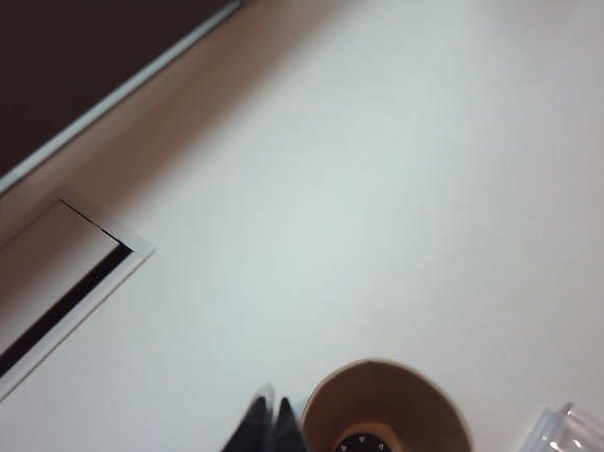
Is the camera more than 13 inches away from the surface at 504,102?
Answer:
yes
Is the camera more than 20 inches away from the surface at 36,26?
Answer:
no
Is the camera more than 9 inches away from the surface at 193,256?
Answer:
yes
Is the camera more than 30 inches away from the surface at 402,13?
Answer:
no
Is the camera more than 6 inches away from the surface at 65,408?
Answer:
yes
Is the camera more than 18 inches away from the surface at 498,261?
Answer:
no
